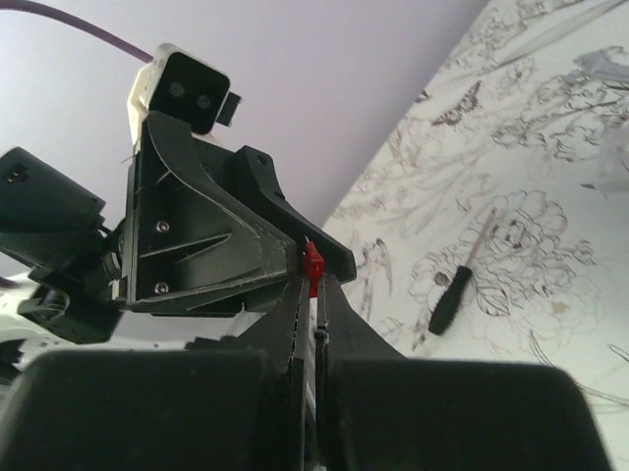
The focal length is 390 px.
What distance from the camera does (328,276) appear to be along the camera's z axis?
139 mm

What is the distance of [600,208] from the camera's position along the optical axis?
12.53 inches

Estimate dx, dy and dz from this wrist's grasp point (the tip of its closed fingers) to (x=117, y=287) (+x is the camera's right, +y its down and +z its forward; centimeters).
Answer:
(-8.6, 0.5, 2.6)

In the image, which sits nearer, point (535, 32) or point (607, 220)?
point (607, 220)

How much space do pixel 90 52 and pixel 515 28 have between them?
24.49 inches

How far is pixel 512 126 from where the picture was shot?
45.5 centimetres

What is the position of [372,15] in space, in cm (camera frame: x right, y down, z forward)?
(9.2, -37.0, 63.7)

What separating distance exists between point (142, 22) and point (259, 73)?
185 mm

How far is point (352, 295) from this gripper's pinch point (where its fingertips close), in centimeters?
39.4

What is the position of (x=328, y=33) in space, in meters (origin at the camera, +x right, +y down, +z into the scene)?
(0.018, -0.336, 0.632)

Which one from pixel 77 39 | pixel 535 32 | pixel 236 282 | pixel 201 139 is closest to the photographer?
pixel 236 282

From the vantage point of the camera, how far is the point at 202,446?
1.16 inches

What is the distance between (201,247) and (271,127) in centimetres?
54.1

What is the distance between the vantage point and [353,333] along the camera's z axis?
8.8cm

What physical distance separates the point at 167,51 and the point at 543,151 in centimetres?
36.7

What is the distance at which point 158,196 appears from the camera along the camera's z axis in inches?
7.23

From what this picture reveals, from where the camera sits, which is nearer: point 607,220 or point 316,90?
point 607,220

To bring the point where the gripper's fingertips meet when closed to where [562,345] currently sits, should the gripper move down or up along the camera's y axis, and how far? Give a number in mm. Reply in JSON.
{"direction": "down", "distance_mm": 64}

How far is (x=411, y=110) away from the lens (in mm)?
679

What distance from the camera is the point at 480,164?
0.466 m

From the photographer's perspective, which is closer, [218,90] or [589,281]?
[218,90]

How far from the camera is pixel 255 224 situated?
0.145 meters

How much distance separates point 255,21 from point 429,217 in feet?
1.352

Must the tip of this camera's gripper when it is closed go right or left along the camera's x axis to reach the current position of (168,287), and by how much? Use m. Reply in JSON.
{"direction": "left", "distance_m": 0.060}

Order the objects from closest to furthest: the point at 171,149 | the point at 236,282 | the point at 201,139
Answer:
the point at 236,282, the point at 171,149, the point at 201,139

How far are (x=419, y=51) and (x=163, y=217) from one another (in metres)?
0.639

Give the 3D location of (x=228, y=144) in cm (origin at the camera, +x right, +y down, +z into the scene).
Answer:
(-15.3, -16.0, 66.2)
